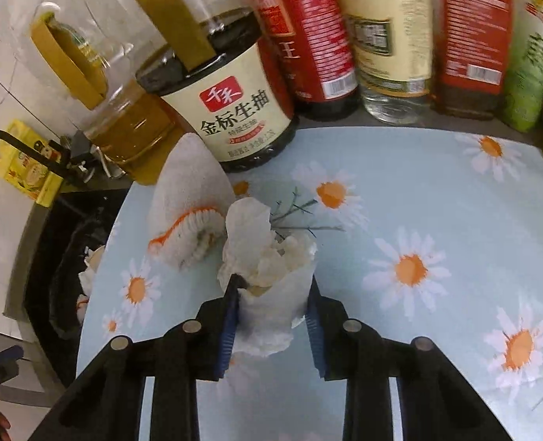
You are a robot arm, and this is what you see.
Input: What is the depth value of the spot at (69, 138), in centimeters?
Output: 43.8
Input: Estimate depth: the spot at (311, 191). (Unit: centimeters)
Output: 17.3
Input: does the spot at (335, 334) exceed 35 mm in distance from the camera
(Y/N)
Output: Y
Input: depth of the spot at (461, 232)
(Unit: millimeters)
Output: 120
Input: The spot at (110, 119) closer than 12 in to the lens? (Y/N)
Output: Y
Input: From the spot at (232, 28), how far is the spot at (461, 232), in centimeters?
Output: 19.4
